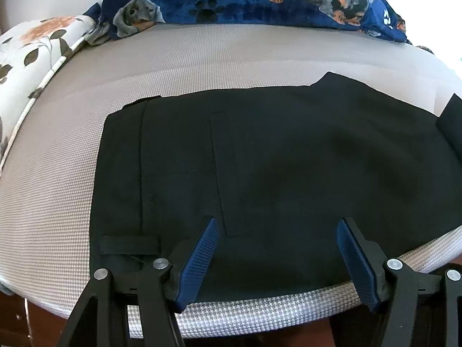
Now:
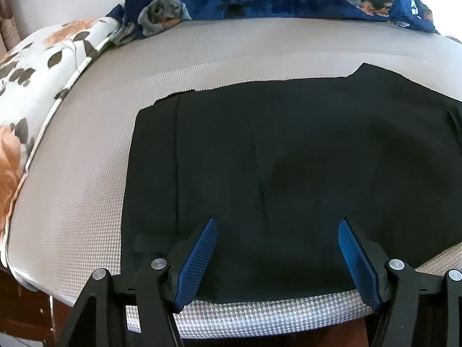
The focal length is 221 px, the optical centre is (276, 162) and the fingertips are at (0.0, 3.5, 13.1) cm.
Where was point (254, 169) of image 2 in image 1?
[214, 175]
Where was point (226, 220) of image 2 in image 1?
[189, 223]
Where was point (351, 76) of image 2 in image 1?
[314, 84]
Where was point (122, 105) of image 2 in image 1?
[92, 107]
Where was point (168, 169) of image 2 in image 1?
[131, 173]
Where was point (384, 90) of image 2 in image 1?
[349, 99]
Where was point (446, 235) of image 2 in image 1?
[409, 238]
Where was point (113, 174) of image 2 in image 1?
[81, 176]
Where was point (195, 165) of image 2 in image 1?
[157, 170]
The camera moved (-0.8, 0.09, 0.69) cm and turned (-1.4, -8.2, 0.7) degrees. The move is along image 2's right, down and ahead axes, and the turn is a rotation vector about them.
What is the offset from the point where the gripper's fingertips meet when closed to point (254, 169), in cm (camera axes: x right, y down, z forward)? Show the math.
Same point in image 1: (214, 175)
Lens distortion: small
With the camera's turn undone = (214, 175) rotated by (1.4, 8.2, -0.7) degrees = (247, 170)
Disparity in x = 247 - 254 = -7 px, too small to triangulate
Estimated depth ~ 16.3 cm
Right of the camera = (x - centre x) * depth / focal length = (254 - 276) * 16.3 / 221 = -1.6 cm
Down from the camera = (y - centre y) * depth / focal length = (169 - 162) * 16.3 / 221 = 0.5 cm
Offset = (right, down, depth) - fingertips = (-1.6, 0.5, 16.3) - (0.0, 3.5, 13.1) = (-1.6, -3.0, 3.2) cm
Would the fingertips close on that exact spot? no
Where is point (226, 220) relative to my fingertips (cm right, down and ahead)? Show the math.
Same point in image 1: (189, 223)
Lens distortion: small
With the camera's turn undone = (189, 223) rotated by (1.4, 8.2, -0.7) degrees = (225, 216)
Disparity in y = 216 - 220 = -4 px, too small to triangulate
Estimated depth ~ 14.2 cm
Right of the camera ~ -3.3 cm
Down from the camera ~ 3.9 cm
Offset = (right, down, depth) - fingertips = (-3.3, 3.9, 14.2) - (0.0, 3.5, 13.1) = (-3.3, 0.4, 1.1) cm
Would the fingertips close on that exact spot? maybe
